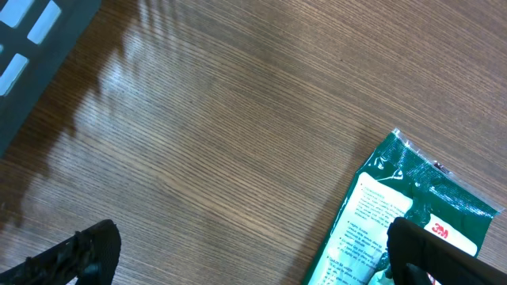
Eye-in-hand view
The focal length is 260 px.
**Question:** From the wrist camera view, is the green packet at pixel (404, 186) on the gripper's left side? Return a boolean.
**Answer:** False

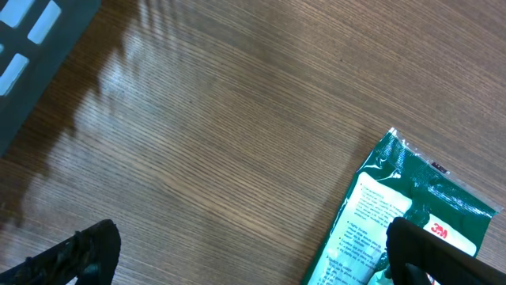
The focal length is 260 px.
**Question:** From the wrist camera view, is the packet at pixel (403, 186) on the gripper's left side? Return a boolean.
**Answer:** False

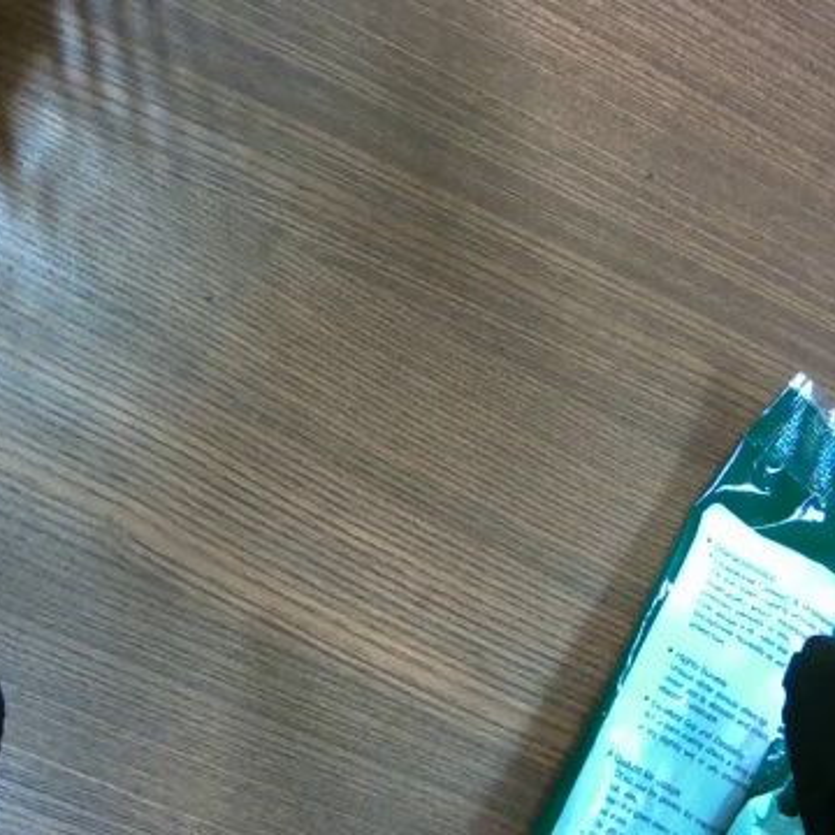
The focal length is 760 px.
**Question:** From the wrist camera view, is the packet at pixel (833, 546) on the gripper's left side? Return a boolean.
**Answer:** False

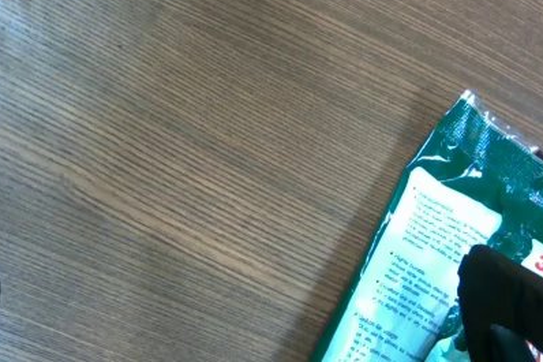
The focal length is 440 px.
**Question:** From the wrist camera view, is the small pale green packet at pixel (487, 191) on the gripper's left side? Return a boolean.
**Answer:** False

